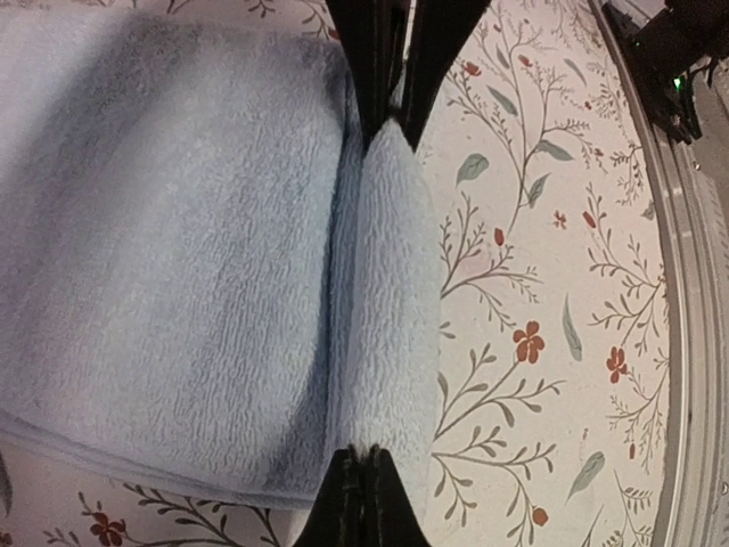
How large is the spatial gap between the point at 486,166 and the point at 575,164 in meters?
0.071

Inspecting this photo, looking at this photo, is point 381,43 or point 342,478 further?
point 381,43

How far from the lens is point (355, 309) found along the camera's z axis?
0.106 metres

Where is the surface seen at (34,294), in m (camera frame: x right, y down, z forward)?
(-0.102, 0.008, 0.092)

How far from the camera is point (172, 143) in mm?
121

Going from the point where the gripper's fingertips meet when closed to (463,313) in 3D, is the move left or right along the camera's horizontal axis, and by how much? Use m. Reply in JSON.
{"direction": "right", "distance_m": 0.040}

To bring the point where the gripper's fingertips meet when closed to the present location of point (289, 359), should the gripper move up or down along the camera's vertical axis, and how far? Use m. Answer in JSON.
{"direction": "up", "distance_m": 0.024}

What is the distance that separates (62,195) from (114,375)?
6.4 cm

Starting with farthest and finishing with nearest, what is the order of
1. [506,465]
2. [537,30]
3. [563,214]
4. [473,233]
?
[537,30] → [563,214] → [473,233] → [506,465]

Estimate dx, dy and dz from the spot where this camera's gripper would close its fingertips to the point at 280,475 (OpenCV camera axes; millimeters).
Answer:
(-24, 10, 10)

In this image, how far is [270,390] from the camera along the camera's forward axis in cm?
10.9

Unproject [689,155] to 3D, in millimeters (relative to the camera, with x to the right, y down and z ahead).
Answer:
(315, -107, 269)

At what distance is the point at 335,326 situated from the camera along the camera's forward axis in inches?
4.67

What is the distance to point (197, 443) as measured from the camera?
97mm

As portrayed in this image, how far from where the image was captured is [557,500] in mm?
135

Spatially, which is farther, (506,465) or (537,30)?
(537,30)

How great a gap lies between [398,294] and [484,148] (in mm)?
113

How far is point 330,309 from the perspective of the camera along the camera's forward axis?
0.398 feet

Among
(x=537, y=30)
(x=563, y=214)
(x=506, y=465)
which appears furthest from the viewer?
(x=537, y=30)

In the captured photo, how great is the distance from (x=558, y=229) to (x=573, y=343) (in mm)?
57

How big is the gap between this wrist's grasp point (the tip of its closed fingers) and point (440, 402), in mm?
50

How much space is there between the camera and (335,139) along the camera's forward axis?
14.0cm

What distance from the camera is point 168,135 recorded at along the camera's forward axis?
0.121 meters

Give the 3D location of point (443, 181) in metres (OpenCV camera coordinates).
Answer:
(0.036, -0.038, 0.165)

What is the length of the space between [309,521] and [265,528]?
0.062 m

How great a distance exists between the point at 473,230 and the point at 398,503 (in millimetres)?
121

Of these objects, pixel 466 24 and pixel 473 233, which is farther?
pixel 473 233
